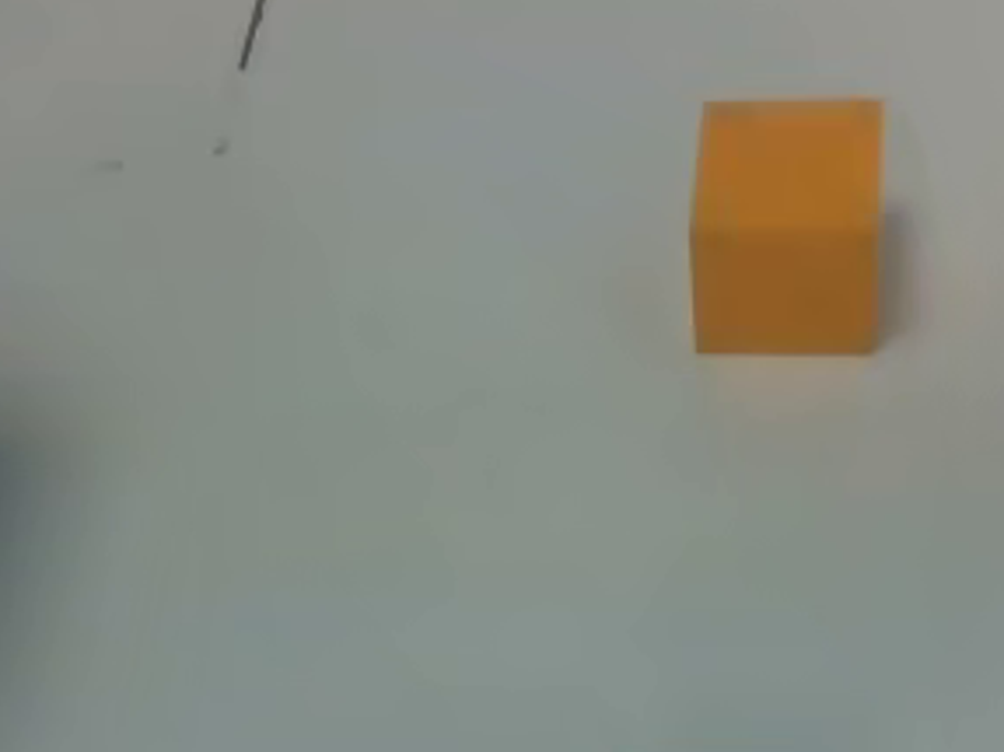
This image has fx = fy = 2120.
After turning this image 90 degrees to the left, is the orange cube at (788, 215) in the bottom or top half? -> top
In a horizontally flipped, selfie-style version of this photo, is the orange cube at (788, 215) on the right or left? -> left
